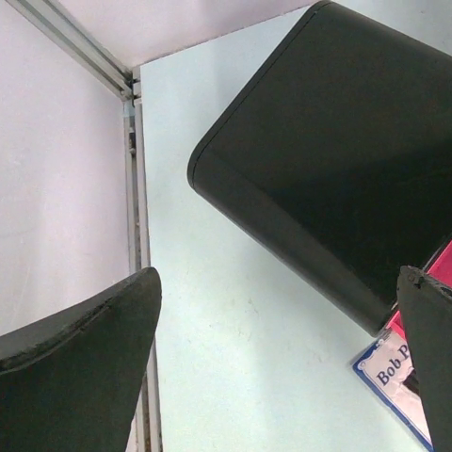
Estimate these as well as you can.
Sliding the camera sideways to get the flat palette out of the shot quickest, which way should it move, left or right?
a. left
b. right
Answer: a
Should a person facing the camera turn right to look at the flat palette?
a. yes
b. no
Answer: b
